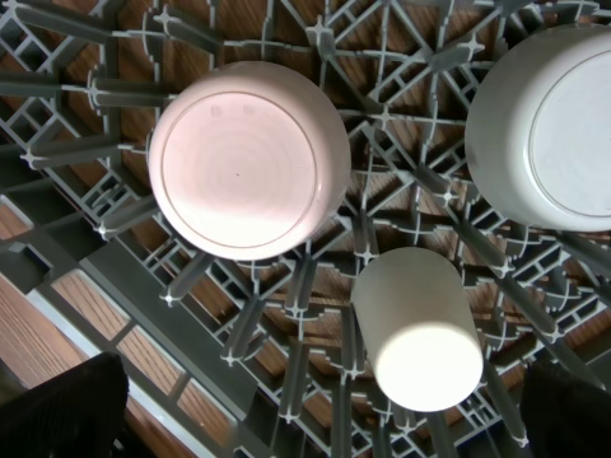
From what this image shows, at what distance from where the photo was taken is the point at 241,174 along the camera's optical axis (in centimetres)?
21.2

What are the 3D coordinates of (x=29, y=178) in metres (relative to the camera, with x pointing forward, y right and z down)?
(0.298, -0.193, -0.035)

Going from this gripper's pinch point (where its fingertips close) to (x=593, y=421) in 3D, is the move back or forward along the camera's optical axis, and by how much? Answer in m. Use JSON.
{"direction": "back", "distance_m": 0.027}

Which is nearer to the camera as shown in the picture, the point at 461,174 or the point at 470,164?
the point at 470,164

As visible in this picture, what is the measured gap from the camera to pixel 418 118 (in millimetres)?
272

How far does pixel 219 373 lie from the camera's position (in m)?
0.313

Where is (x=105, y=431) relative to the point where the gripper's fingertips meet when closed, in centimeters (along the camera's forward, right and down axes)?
(-0.6, -4.6, 0.9)

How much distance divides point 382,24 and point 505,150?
11.8 centimetres

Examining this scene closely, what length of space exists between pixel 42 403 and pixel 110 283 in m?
0.235

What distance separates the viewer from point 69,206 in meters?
0.313

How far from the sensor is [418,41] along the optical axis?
0.260m

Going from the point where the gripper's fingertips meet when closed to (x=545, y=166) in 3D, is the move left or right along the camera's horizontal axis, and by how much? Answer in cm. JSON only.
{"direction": "right", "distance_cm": 11.7}

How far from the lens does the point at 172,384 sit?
1.008ft

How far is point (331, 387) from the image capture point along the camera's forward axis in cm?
34.6

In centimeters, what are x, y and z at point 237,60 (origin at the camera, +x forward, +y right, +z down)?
(28.0, -4.5, -11.3)

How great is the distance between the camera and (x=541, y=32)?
0.745 ft

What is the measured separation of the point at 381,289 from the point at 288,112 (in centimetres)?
12.0

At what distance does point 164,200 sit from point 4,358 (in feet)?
0.949

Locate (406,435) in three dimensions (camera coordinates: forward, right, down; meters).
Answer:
(0.346, 0.086, 0.176)

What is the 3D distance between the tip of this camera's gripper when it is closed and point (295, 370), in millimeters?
216

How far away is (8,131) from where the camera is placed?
0.305 m

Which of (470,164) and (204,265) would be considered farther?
(204,265)

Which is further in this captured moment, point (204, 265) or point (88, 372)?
point (204, 265)

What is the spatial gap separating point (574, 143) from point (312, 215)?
0.136 m

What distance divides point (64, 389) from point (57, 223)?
249 millimetres

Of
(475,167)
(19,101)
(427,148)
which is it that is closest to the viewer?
(475,167)

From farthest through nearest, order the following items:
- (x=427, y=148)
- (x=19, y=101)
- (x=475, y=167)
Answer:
(x=19, y=101) → (x=427, y=148) → (x=475, y=167)
